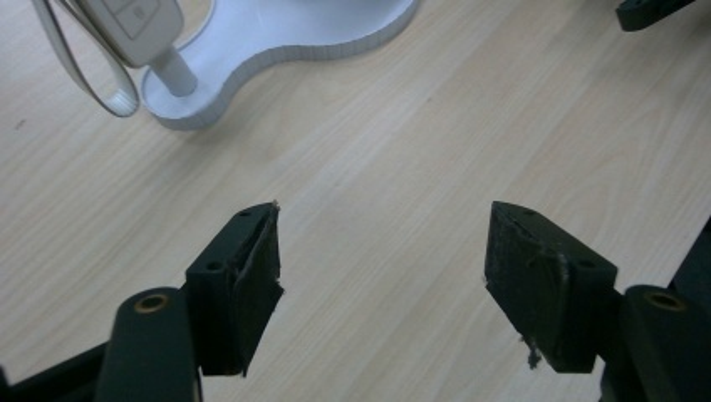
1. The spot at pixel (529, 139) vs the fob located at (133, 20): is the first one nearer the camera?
nope
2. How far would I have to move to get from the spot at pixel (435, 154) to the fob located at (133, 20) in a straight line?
about 18.5 cm
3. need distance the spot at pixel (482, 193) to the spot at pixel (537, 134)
about 6.2 cm
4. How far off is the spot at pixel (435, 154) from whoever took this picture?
about 24.9 cm
